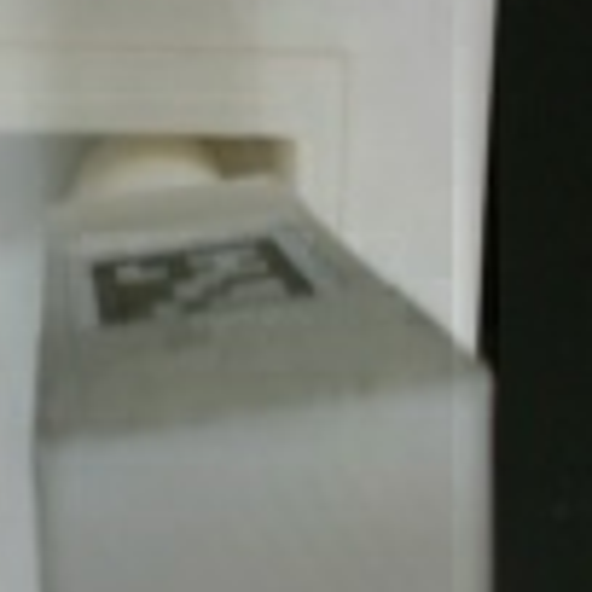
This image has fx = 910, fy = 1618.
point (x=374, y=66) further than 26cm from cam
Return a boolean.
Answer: false
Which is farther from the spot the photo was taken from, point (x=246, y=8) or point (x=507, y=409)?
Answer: point (x=507, y=409)
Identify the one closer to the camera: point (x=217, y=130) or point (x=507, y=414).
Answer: point (x=217, y=130)
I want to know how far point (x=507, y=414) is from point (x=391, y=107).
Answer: 6cm
